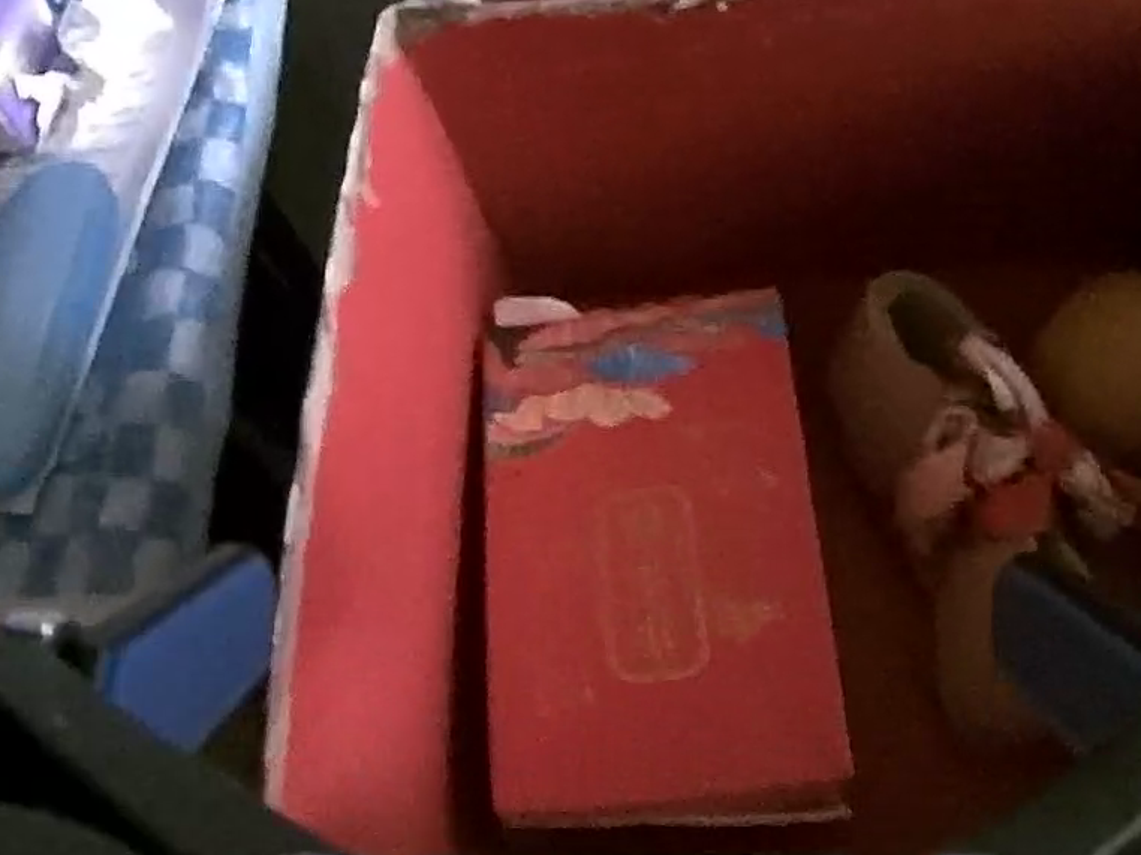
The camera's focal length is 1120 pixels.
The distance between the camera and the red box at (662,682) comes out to twenty-five centimetres.
